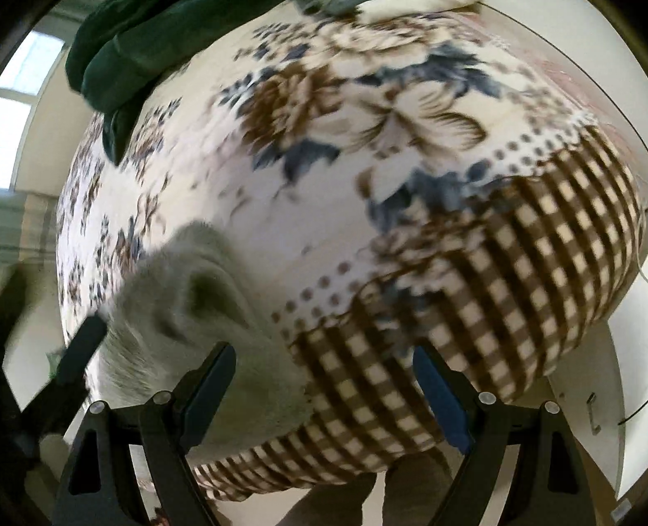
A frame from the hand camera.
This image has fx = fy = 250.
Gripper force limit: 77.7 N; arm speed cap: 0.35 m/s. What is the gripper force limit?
The gripper force limit is 77.7 N.
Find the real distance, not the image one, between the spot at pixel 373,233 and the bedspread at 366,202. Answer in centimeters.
Approx. 3.3 centimetres
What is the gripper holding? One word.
Nothing
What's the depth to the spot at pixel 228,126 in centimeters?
Approx. 34.4 centimetres
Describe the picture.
A wide-angle view shows a bed with a floral and brown checked cover, a fuzzy grey item and dark green fabric lying on it, and black gripper jaws in the foreground.
